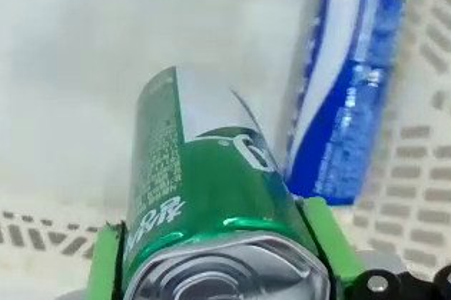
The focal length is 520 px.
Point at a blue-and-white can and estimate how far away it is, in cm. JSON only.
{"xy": [345, 93], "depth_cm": 28.5}
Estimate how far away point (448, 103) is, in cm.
24.7
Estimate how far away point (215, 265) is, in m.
0.110
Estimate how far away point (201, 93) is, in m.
0.195
